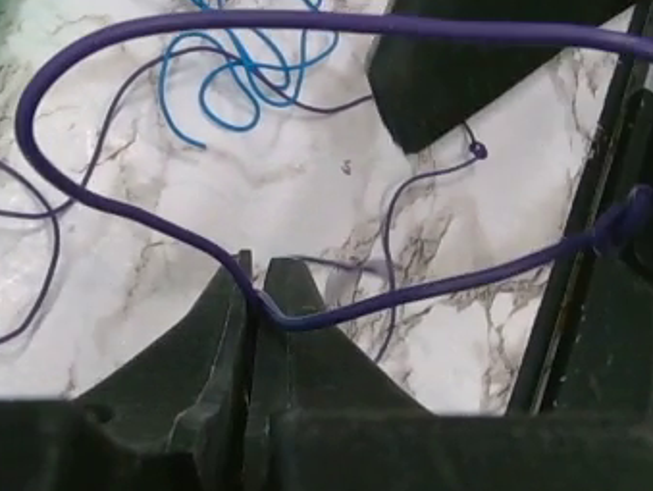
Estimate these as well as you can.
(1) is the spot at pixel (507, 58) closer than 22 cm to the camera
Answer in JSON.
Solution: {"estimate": true}
